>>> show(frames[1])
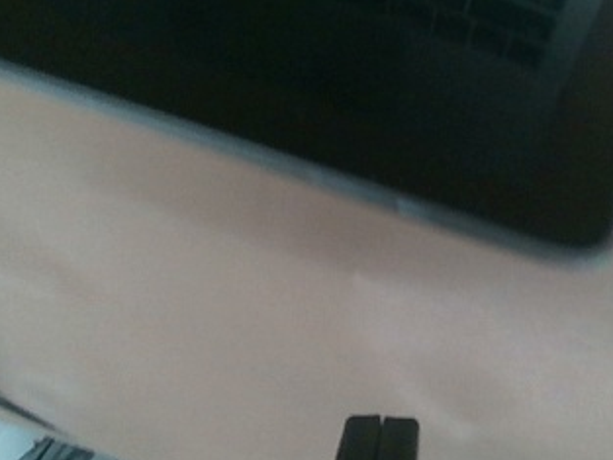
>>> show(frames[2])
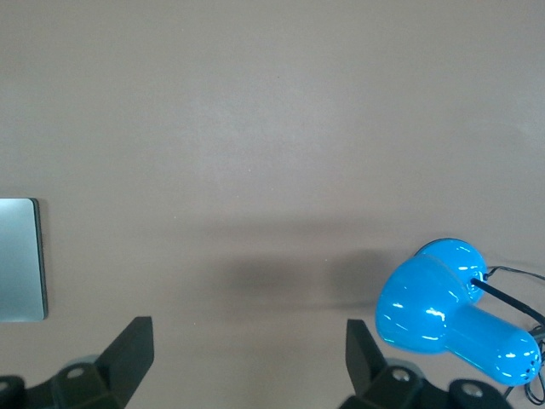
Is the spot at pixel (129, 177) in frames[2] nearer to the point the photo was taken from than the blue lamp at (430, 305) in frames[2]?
No
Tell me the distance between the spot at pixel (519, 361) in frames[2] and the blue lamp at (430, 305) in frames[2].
About 81 mm
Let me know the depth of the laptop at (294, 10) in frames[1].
About 314 mm
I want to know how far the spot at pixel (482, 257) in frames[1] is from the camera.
About 392 mm
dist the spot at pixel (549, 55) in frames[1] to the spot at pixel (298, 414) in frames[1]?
About 337 mm
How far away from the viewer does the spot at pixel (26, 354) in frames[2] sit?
About 575 mm
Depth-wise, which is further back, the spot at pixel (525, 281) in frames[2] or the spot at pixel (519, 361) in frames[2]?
The spot at pixel (525, 281) in frames[2]
